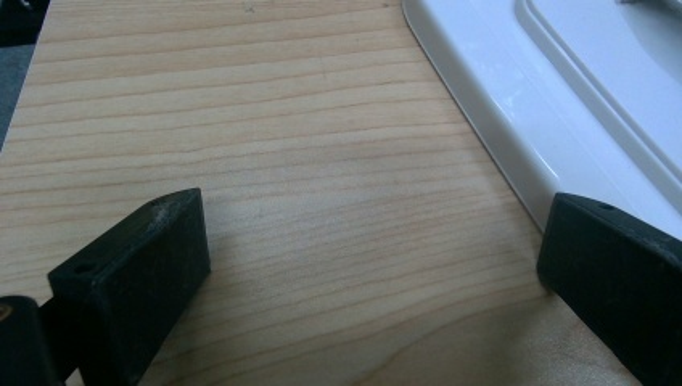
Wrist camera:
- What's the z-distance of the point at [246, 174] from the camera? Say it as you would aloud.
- one hundred eleven millimetres
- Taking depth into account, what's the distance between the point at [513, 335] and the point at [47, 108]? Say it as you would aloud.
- one hundred sixty-five millimetres
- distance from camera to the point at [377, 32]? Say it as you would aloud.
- one hundred thirty-seven millimetres
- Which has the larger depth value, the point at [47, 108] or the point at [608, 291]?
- the point at [47, 108]
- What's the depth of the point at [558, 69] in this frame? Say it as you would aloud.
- one hundred twenty millimetres
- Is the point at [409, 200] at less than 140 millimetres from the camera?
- yes
